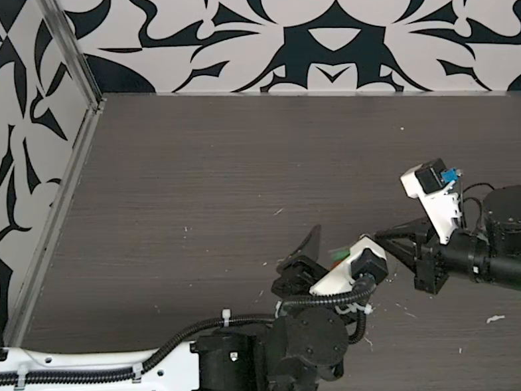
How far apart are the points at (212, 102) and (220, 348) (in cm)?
82.0
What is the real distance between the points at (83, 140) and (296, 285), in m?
0.83
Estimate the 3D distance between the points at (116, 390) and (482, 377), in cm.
60.8
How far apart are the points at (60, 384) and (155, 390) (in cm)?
8.3
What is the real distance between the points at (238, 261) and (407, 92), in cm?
61.2
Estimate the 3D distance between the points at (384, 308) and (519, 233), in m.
0.45
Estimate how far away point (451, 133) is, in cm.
118.4
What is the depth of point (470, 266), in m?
0.56
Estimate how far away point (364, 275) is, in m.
0.54
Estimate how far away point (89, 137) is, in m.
1.21
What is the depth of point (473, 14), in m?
1.12
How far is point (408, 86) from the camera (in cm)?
127.4
